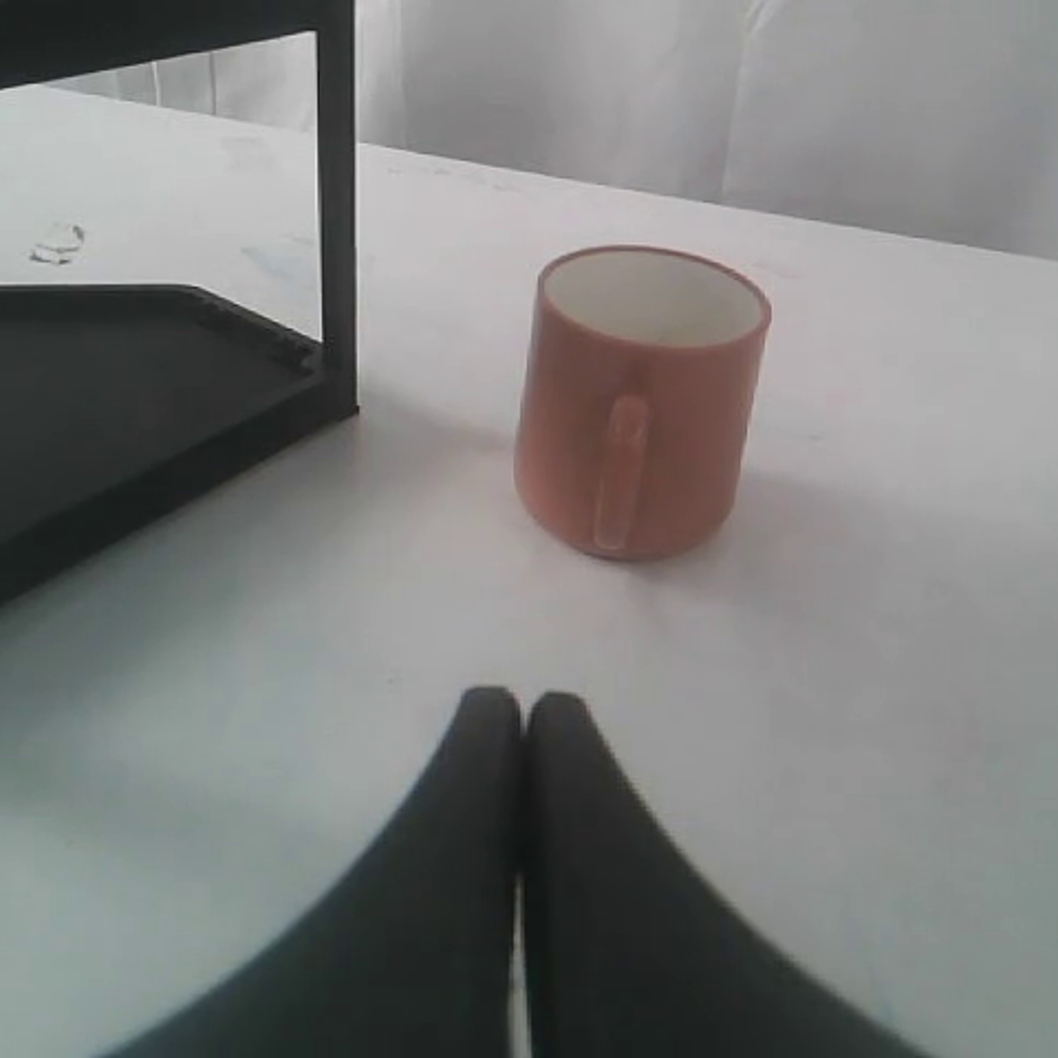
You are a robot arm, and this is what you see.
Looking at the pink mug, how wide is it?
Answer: I'd put it at 80 mm.
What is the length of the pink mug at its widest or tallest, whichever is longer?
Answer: Estimated 115 mm.
